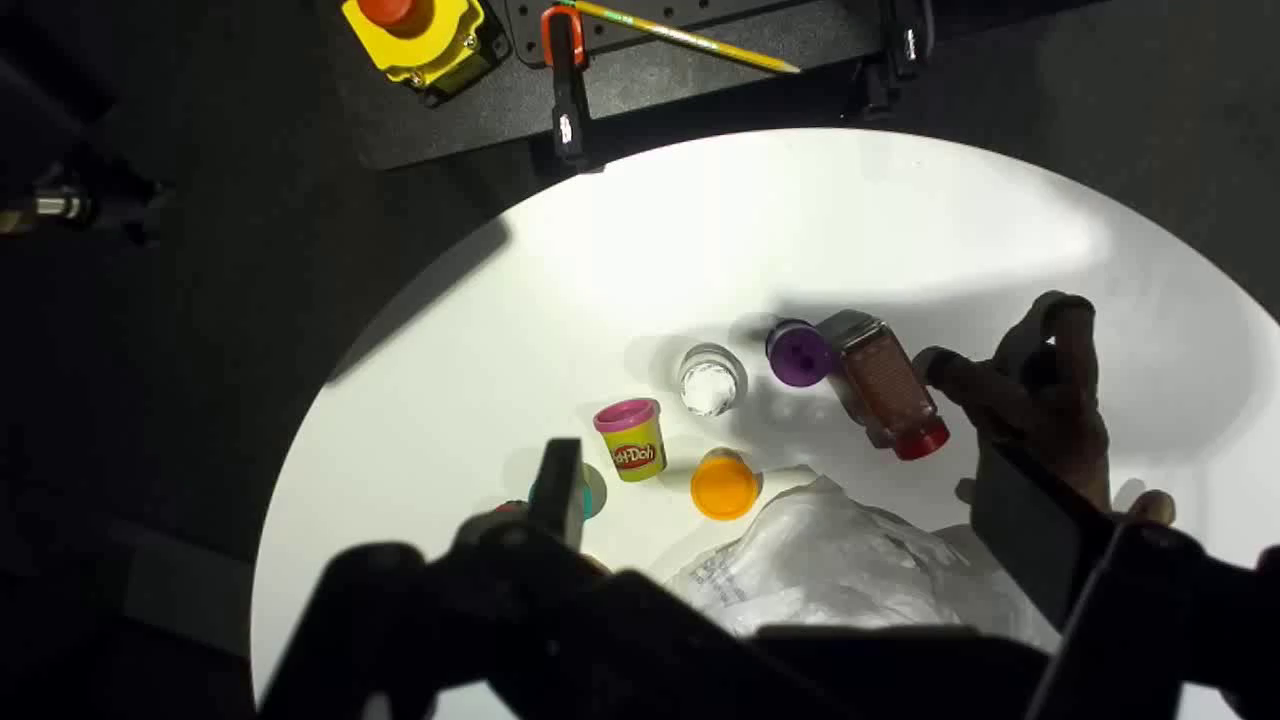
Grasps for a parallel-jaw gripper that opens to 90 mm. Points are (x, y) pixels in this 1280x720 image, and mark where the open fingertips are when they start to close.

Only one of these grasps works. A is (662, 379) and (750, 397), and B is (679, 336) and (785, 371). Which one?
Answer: A

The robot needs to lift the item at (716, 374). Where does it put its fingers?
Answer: [[668, 372], [749, 383]]

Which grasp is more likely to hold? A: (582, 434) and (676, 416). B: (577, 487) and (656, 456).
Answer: A

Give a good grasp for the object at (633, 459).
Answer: [[582, 416], [679, 463]]

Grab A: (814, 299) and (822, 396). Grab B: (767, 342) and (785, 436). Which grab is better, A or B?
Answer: A

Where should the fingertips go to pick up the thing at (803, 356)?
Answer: [[759, 372], [834, 330]]

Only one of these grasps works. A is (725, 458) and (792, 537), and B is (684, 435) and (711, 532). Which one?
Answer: B

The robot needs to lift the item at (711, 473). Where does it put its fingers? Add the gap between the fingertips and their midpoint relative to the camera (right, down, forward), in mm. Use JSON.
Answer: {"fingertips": [[680, 478], [768, 481]], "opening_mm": 70, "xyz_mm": [64, 93, 588]}

